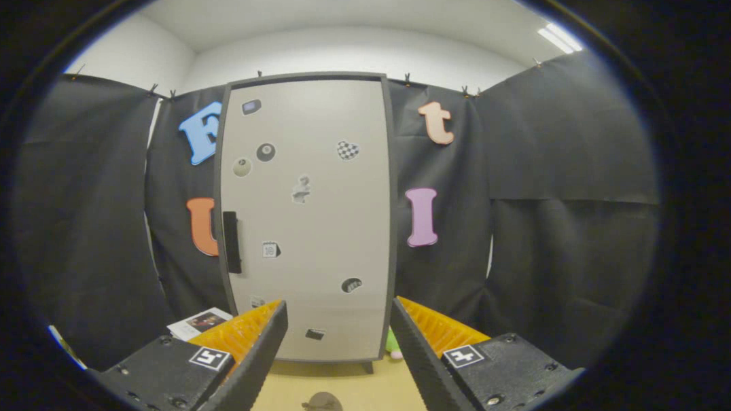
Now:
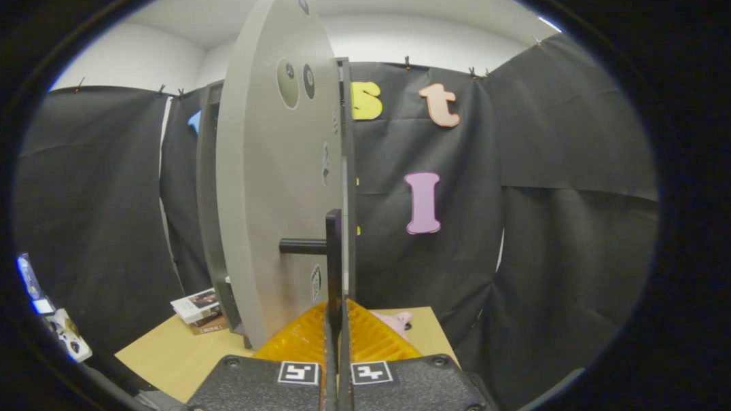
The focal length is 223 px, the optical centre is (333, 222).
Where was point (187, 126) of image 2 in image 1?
[177, 131]
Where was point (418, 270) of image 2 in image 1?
[417, 281]
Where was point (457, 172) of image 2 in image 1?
[451, 187]
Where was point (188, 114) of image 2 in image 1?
[179, 118]
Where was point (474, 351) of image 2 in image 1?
hidden
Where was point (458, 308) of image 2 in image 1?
[455, 313]
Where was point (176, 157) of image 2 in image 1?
[163, 165]
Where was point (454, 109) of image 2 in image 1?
[449, 127]
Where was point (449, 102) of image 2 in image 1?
[445, 120]
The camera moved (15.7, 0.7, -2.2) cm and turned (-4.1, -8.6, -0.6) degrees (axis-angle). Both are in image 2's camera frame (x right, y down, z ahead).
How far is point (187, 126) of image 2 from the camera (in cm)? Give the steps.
Same point in image 1: (177, 131)
Lens distortion: too large to triangulate
Depth ≈ 97.7 cm
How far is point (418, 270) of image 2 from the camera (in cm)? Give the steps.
Same point in image 1: (417, 281)
Lens distortion: too large to triangulate
Depth ≈ 101.5 cm
